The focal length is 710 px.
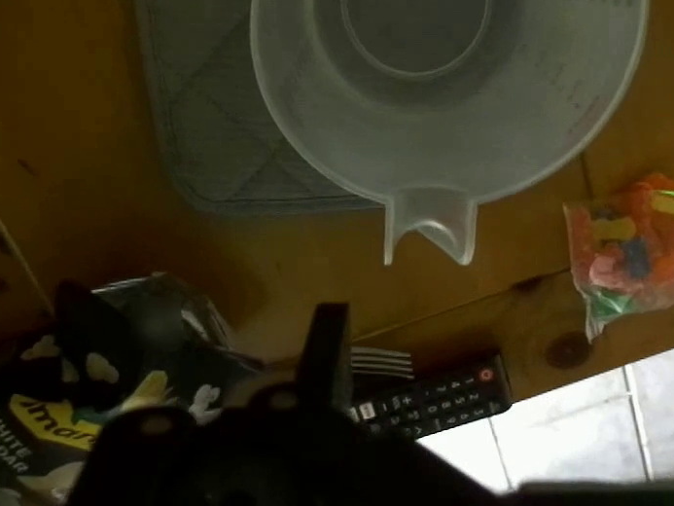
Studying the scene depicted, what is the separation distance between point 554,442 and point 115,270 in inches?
51.45

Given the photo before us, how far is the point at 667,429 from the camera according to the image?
1.501 metres

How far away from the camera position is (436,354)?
436mm

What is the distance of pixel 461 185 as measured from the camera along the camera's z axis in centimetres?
27.0

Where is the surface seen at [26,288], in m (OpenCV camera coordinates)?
(-0.166, 0.019, 0.406)

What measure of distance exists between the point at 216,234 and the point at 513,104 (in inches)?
6.89

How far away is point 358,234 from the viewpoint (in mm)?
399

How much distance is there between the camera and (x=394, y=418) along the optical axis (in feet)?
1.429

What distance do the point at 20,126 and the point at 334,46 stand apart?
6.29 inches

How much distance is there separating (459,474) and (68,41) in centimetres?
32.8

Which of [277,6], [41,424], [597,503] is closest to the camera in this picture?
[597,503]

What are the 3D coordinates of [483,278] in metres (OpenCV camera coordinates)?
(0.087, 0.015, 0.417)

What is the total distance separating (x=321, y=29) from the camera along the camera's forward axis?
1.152ft

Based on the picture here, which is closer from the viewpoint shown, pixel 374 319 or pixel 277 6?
pixel 277 6

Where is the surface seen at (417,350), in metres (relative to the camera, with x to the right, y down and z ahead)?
(0.050, 0.060, 0.434)

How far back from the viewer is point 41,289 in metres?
0.407

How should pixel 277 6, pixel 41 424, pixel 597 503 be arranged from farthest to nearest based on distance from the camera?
pixel 41 424, pixel 277 6, pixel 597 503

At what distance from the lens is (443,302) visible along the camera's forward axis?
1.380ft

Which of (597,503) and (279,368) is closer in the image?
(597,503)

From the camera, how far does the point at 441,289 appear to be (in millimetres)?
417

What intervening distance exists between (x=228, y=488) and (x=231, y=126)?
277 millimetres

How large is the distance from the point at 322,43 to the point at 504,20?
91 millimetres

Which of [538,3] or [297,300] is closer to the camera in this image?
[538,3]
